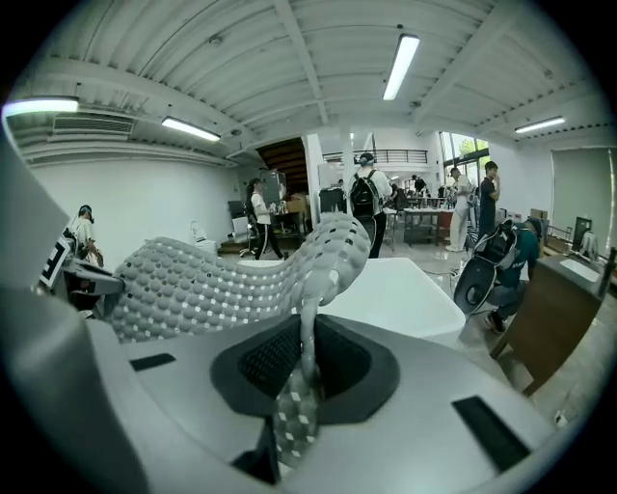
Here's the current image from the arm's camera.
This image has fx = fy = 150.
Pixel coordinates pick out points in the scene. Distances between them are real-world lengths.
Straight-line distance, point 213,198 to point 192,182: 0.7 m.
The estimated depth of point 287,129 from the camera is 2.4 m.
Seen from the camera, point 203,287 lies at a depth of 0.2 m.
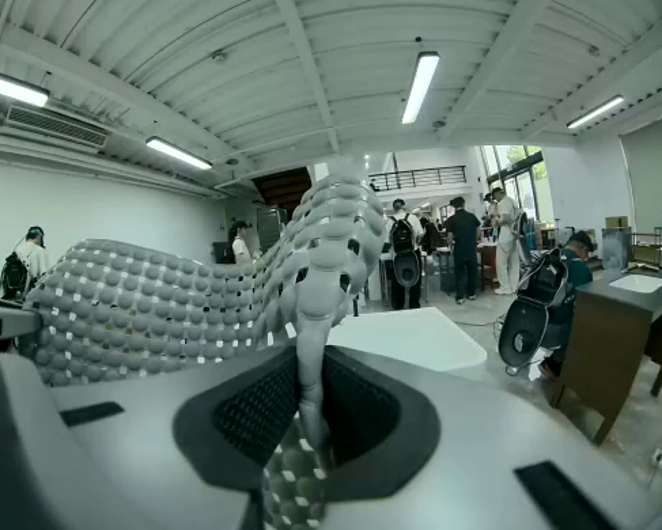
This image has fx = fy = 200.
Straight-line distance, point 471,252 to point 150,91: 4.2 m.
The estimated depth of point 167,205 from the camera is 2.8 m.
Seen from the camera, point 471,252 lies at a depth of 2.6 m.
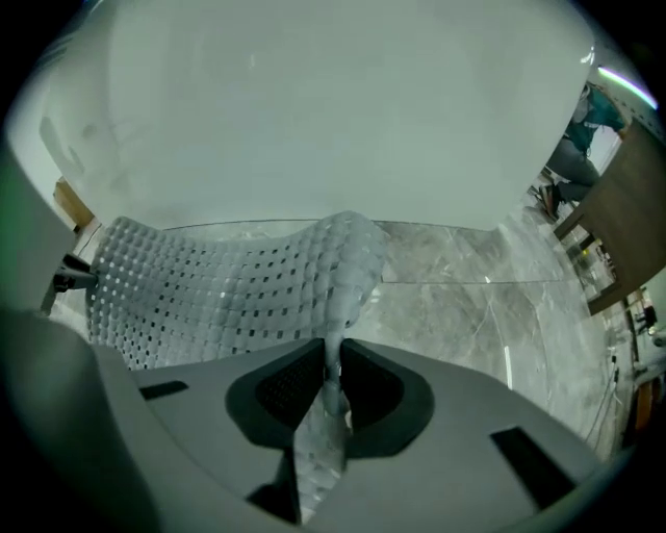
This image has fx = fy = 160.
Straight-line distance, point 466,268 to point 461,308: 0.1 m.
The estimated depth of point 465,285 from the camera is 0.3 m.
Seen from the camera, point 453,227 lies at a depth of 0.4 m.
